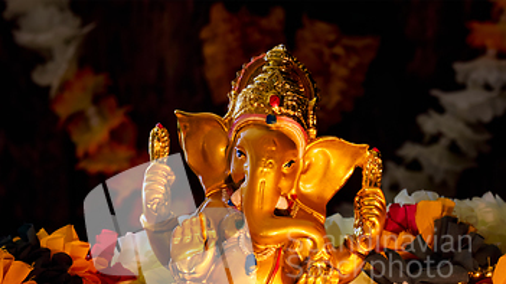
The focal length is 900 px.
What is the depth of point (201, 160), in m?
0.565
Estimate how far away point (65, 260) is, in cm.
61.0
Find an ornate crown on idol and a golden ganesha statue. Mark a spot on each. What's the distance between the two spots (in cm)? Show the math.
Ornate crown on idol: at (274, 90), depth: about 53.7 cm
Golden ganesha statue: at (257, 219), depth: about 53.0 cm
Offset in the image plane: about 7.8 cm
Depth offset = 53.7 - 53.0 = 0.7 cm
Total distance = sqrt(offset in the image plane^2 + depth offset^2) = sqrt(7.8^2 + 0.7^2) = 7.8 cm
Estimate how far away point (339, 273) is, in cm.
54.3
